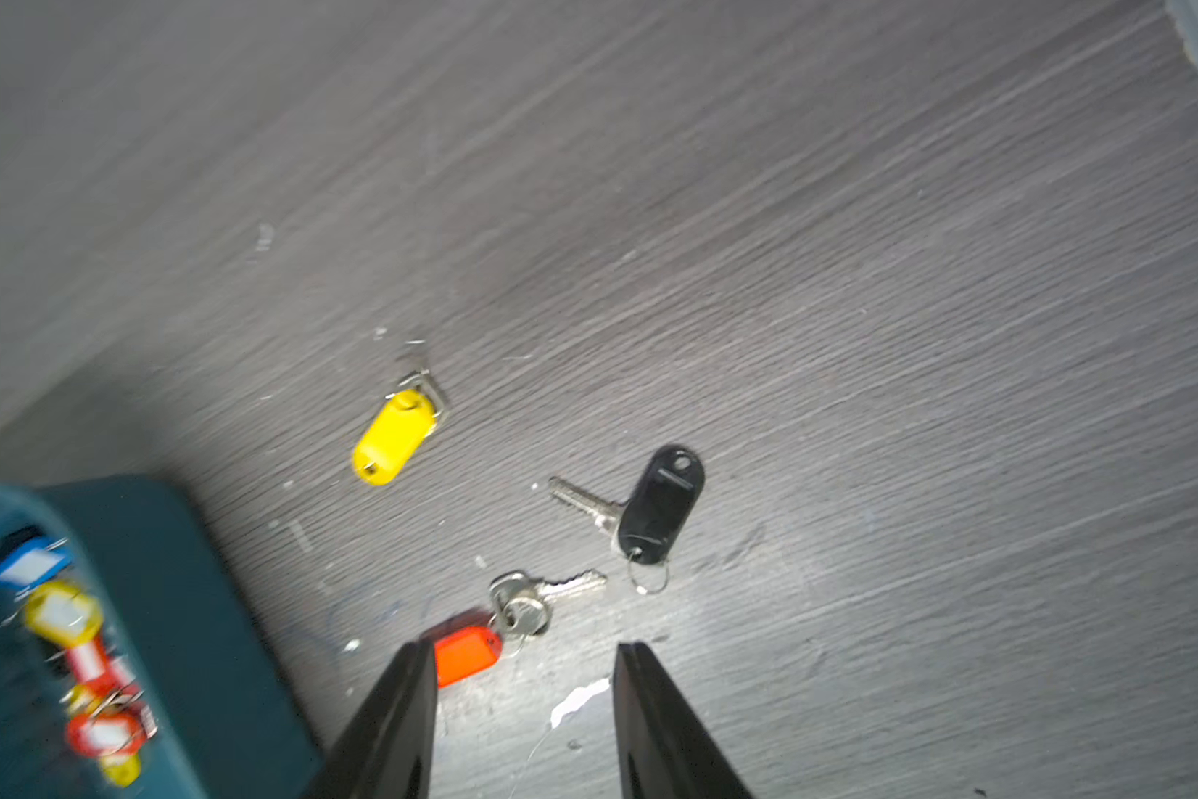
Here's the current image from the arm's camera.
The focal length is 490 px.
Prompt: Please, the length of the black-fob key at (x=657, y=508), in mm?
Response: Approximately 50 mm.

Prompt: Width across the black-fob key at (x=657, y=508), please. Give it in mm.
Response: Approximately 24 mm.

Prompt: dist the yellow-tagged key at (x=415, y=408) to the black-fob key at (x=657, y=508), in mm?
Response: That's roughly 112 mm.

